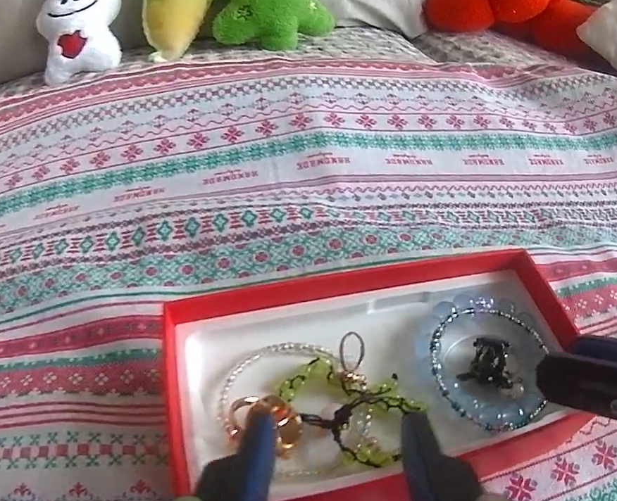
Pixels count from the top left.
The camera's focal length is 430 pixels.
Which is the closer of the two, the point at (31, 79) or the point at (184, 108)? point at (184, 108)
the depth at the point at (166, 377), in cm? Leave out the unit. 15.0
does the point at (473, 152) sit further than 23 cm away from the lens Yep.
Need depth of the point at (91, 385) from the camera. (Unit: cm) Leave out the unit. 19.5
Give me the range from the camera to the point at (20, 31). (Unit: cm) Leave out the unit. 48.1
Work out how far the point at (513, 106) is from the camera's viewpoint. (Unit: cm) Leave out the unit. 40.8
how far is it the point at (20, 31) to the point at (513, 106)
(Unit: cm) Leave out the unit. 67.0
